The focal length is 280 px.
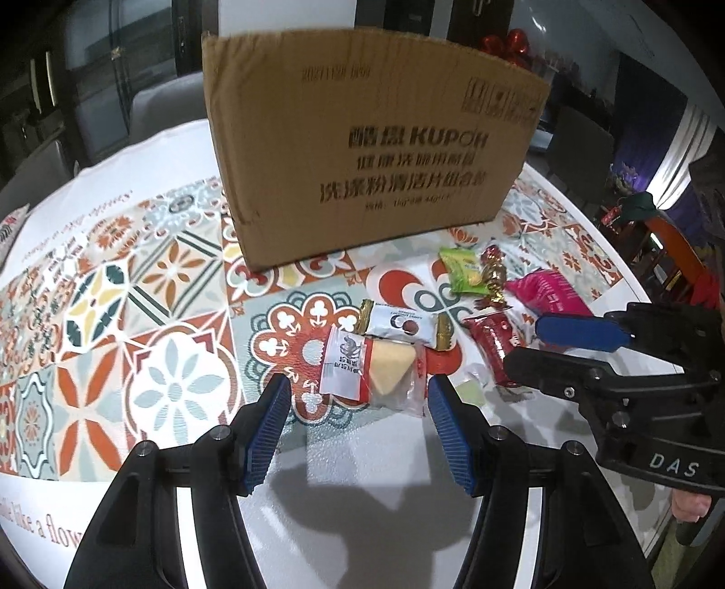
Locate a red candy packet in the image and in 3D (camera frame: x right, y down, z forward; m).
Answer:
[490, 340], at (0.080, 0.020, 0.156)

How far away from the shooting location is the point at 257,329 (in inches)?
6.44

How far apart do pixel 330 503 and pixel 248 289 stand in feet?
0.466

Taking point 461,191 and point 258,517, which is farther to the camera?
point 461,191

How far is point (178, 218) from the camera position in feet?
0.721

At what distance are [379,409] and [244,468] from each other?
3.54 inches

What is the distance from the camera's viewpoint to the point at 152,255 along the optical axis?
7.53 inches

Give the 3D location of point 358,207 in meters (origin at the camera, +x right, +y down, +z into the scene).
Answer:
(-0.001, -0.064, 0.171)

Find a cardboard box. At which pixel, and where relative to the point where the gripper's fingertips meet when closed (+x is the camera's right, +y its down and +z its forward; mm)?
[363, 150], offset (3, -121, 5)

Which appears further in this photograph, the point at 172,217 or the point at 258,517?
the point at 172,217

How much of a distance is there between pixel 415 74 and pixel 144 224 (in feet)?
0.903

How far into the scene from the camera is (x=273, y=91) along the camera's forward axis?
90mm

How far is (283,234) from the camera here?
0.165 meters

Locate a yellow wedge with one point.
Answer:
(376,372)

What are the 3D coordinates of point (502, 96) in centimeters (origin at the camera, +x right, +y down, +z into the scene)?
(9.3, -13.8, 12.4)

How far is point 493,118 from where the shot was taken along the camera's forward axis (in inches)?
5.45

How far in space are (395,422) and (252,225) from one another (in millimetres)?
136

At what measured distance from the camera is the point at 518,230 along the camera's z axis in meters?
0.248

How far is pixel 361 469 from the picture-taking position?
0.410 ft

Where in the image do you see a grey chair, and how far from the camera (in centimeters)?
(168, 104), 36.3 centimeters

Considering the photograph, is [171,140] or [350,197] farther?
[171,140]
